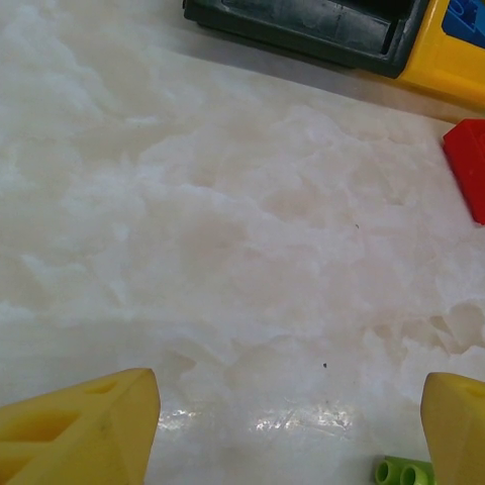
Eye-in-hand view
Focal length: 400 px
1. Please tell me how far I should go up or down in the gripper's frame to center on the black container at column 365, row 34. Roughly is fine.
Shift 80 millimetres up.
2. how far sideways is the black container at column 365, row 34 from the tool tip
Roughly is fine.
38 millimetres to the right, more or less.
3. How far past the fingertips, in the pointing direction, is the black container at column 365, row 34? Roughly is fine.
Still 164 millimetres.
